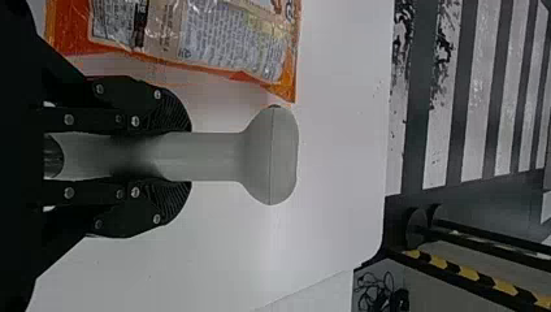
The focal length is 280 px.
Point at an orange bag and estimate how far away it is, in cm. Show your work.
Location: (228, 38)
Edges: (46, 32), (296, 51)
Size in the image = √((296 − 46)² + (51 − 32)²) = 251 px
Real size ≈ 21.9 cm
Distance from the camera = focal length × real size ÷ size in the image = 280 × 21.9 ÷ 251 = 24.4 cm
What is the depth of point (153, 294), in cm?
28.9
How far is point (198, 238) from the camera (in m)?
0.313
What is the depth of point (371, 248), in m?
0.519
